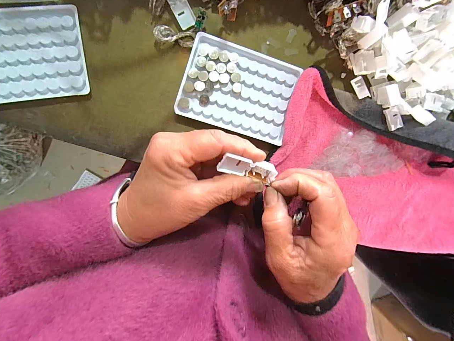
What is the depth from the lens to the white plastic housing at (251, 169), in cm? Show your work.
Edges: (220, 161), (276, 176)
Actual span across the line of sight ≈ 5.3 cm
Span in pixels = √((276 - 220)² + (176 - 161)²) = 58 px
Focal length ≈ 230 px
Distance from the camera = focal length · actual span / span in pixels = 230 · 5.3 / 58 = 21.0 cm
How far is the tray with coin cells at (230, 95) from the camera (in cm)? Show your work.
Edges: (184, 71), (288, 103)
Actual span across the line of sight ≈ 12.4 cm
Span in pixels = √((288 - 184)² + (103 - 71)²) = 109 px
Distance from the camera = focal length · actual span / span in pixels = 230 · 12.4 / 109 = 26.2 cm
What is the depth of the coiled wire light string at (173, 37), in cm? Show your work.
Edges: (153, 35), (196, 35)
Actual span across the line of sight ≈ 4.7 cm
Span in pixels = 196 - 153 = 43 px
Distance from the camera = focal length · actual span / span in pixels = 230 · 4.7 / 43 = 25.1 cm
